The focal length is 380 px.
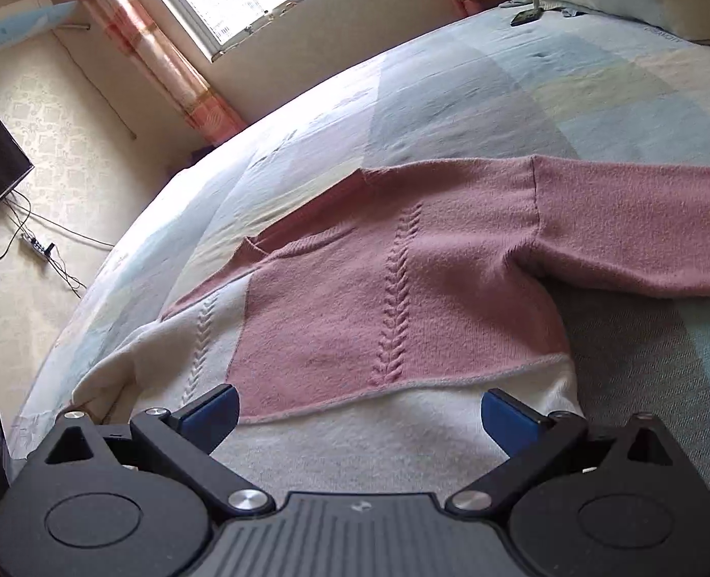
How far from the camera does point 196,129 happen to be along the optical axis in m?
2.366

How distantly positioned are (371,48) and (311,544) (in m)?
2.472

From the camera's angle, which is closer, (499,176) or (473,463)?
(473,463)

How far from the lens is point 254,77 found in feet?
7.228

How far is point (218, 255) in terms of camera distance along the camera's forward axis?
0.545 m

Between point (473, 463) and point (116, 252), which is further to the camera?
point (116, 252)

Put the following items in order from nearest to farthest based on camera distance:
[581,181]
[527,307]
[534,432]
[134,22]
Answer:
1. [534,432]
2. [527,307]
3. [581,181]
4. [134,22]

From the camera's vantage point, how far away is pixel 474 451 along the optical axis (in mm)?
168

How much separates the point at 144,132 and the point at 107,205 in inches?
27.61

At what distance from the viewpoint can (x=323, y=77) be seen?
2.161 meters

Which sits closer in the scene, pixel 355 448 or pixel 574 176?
pixel 355 448

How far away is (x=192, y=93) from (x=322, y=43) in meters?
0.916

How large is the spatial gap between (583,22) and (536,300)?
0.737 meters

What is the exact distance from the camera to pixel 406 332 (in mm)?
247

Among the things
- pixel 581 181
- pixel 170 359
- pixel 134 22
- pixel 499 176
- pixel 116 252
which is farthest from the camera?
pixel 134 22

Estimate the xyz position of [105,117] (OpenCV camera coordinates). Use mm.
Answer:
(-1717, -1193, 2015)

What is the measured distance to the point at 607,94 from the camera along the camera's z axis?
0.320 metres

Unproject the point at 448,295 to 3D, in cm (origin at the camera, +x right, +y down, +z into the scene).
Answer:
(6.1, 0.4, 24.3)

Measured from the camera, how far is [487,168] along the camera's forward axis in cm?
31.2

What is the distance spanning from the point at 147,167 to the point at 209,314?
2.478m

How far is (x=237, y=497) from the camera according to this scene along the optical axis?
0.184 ft

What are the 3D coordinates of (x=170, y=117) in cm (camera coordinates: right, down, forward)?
(-134.1, -125.1, 233.6)

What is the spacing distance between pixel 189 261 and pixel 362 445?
0.511m
